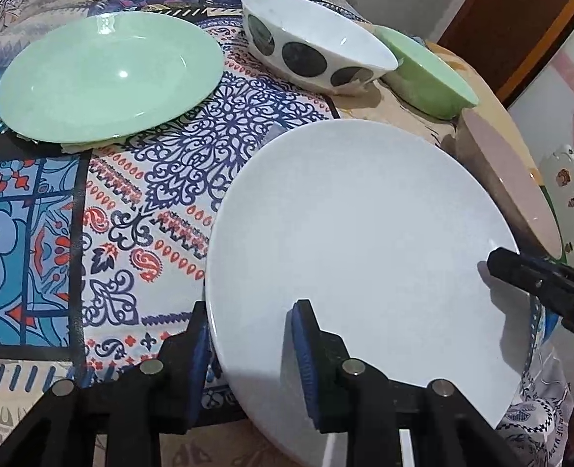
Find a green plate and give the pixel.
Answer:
(107, 76)

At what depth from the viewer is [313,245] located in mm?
140

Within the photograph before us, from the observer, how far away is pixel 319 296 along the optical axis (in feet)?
0.431

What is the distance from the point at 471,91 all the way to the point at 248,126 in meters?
0.295

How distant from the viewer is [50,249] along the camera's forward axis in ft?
0.379

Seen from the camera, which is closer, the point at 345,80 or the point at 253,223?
the point at 253,223

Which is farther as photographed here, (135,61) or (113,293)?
(135,61)

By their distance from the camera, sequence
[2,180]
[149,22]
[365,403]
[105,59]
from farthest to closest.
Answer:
[149,22] > [105,59] > [2,180] > [365,403]

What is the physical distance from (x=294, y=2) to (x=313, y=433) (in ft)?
1.079

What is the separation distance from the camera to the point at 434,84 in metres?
0.235

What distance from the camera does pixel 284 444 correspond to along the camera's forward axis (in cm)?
8.3

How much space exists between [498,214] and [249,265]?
169 millimetres

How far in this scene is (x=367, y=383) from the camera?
70mm

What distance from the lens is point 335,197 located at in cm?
15.4

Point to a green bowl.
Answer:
(426, 69)

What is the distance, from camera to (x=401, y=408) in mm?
66

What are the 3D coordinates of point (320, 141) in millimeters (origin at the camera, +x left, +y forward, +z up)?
(-19, 155, 49)

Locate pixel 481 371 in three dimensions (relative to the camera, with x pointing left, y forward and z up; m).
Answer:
(-0.113, 0.133, -0.077)

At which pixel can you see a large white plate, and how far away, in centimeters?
[357, 261], 14.7 centimeters

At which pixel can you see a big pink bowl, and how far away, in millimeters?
(509,177), 251 millimeters
